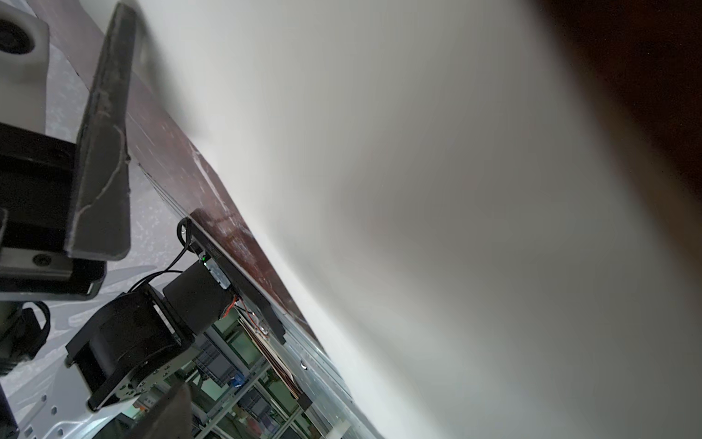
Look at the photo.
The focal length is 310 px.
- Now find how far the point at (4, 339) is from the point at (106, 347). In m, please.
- about 0.144 meters
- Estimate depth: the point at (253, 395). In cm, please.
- about 272.2 centimeters
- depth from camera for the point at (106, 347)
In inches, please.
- about 9.8 inches
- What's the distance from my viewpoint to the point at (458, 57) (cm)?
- about 3.6 centimeters
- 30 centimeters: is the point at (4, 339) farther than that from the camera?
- no
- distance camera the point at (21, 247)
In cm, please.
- about 10.4 centimeters
